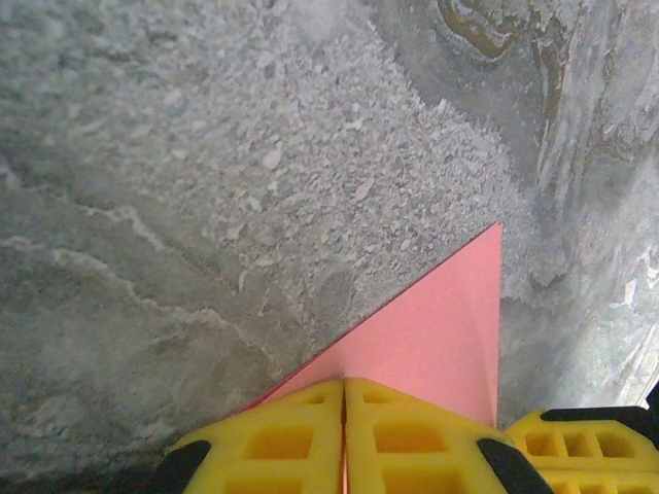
measured depth of the point at (251,279): 0.07 metres.
distance from camera to the point at (422,207): 0.10 metres.
depth diff the point at (538,16) - the point at (333,78): 0.04 metres.
the point at (411,193) z-depth: 0.09 metres.
the point at (363,413) depth value: 0.07 metres.
depth of the point at (384,156): 0.08 metres.
